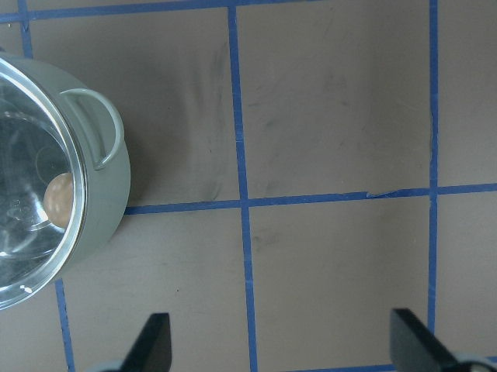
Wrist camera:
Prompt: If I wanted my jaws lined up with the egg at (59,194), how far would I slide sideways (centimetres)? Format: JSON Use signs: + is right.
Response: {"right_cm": -20.9}

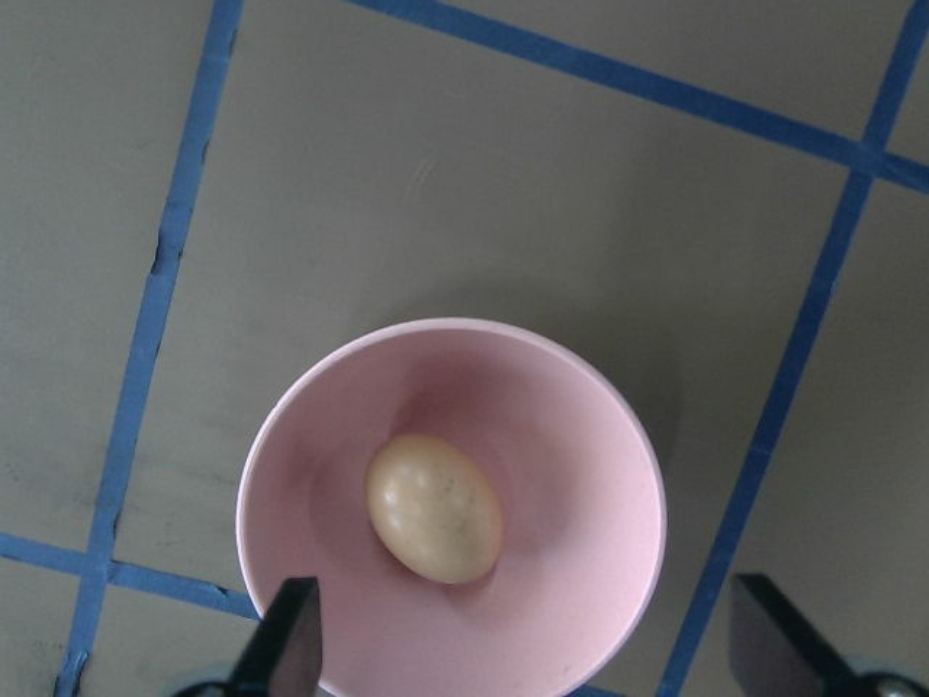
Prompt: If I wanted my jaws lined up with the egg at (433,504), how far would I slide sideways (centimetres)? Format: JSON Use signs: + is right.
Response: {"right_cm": -2.5}

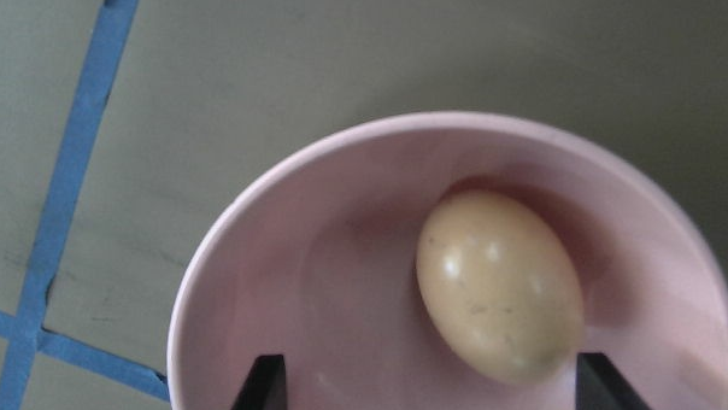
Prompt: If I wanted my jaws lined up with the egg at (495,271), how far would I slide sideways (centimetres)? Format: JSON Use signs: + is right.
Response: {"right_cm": 1.7}

